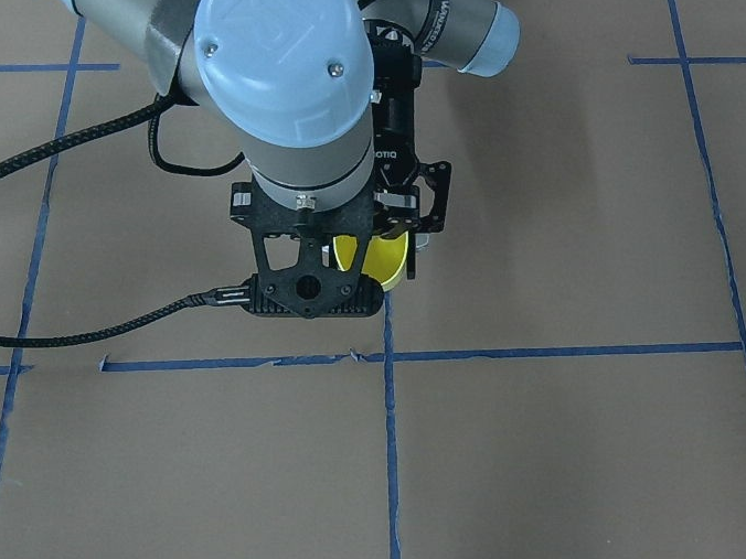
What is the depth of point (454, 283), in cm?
87.6
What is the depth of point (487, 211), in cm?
91.3
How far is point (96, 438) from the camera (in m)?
0.786
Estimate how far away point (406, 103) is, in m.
0.681
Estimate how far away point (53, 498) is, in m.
0.759
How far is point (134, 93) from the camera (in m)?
0.962
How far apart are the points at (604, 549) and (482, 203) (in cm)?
40.8
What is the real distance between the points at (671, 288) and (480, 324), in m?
0.228
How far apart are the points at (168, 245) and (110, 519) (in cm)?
30.2
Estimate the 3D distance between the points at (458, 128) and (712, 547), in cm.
55.8
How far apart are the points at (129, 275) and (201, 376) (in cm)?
15.0
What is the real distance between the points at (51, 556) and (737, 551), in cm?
67.5
